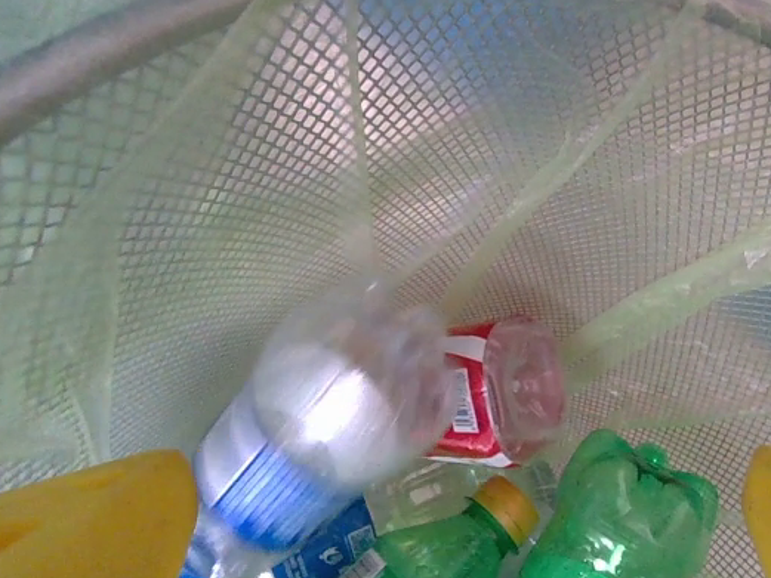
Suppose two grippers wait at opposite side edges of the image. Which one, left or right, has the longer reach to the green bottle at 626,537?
left

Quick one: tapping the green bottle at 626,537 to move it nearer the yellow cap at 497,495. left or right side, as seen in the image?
right

